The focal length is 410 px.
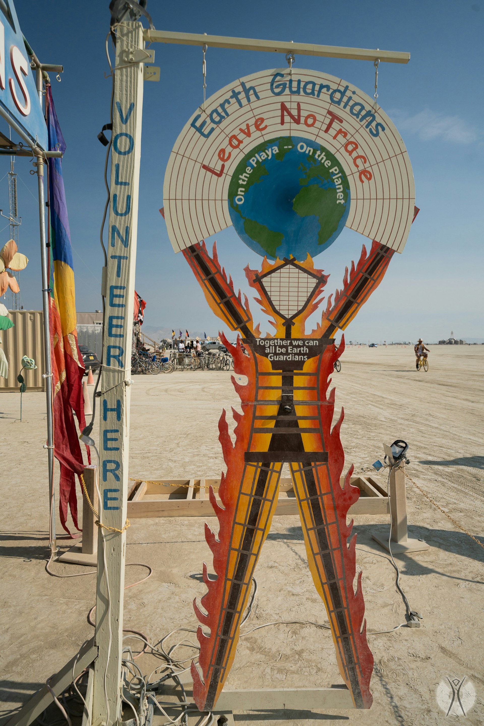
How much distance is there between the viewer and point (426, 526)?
4844 mm

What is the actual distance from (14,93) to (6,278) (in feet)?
24.9

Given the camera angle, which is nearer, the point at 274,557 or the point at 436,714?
the point at 436,714

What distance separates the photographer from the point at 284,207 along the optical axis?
230 centimetres

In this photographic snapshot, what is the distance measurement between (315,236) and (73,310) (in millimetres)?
2823

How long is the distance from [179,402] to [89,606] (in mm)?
9692

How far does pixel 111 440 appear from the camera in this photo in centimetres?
205

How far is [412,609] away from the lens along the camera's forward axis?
3346 mm

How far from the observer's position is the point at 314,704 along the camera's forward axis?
7.72 ft

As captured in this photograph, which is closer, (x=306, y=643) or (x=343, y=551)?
(x=343, y=551)

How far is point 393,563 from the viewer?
388 cm

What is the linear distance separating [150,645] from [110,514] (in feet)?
4.98

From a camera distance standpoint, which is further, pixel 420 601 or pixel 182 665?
pixel 420 601

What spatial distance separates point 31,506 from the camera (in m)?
5.25

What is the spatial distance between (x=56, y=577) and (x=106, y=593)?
2.22m

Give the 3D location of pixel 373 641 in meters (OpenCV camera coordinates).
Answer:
(0.98, 2.08, 3.02)

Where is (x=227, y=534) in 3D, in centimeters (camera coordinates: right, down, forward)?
(-9, 100, 236)

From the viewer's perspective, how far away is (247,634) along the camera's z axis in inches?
121

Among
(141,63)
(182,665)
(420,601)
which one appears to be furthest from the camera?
(420,601)

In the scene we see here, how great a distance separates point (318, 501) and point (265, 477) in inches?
13.7

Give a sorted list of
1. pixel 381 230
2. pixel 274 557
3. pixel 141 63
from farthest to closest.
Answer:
pixel 274 557
pixel 381 230
pixel 141 63

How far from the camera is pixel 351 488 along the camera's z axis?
238 centimetres

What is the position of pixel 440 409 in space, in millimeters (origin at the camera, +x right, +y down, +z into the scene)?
(5678, 1341, 11609)
